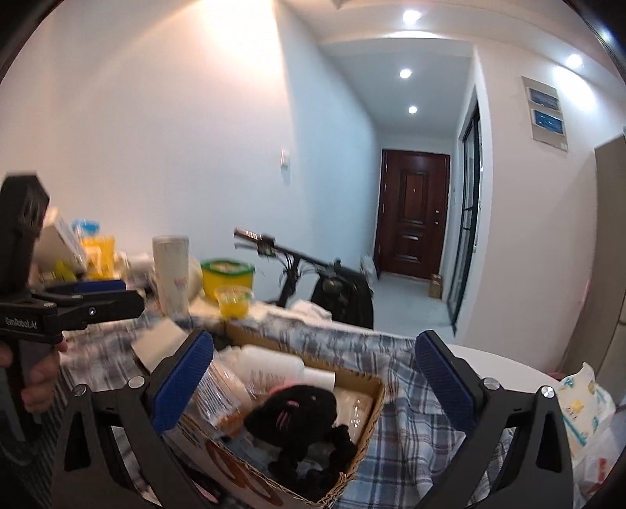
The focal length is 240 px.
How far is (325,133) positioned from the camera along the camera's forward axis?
1.783 metres

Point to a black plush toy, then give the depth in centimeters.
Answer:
(297, 415), 12.9 centimeters

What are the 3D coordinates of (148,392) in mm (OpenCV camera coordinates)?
(-56, 45, 59)

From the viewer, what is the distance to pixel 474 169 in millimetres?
1864

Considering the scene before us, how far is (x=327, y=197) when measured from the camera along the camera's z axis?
2.036 m

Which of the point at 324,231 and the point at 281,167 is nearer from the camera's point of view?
the point at 281,167

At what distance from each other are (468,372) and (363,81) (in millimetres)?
2867

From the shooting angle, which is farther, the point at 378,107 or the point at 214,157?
the point at 378,107

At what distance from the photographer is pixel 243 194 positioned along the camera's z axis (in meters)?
1.137

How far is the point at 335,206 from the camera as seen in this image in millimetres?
2229

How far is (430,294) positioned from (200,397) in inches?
135.55

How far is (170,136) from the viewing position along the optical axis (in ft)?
2.282

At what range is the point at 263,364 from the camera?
0.193 m

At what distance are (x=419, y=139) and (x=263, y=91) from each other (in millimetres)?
3295

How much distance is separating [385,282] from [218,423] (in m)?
3.750

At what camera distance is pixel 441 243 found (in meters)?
3.559

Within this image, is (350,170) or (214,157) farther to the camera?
(350,170)

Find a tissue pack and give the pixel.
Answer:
(583, 407)

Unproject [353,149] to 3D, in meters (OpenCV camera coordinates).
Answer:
(0.473, -1.259, 2.462)
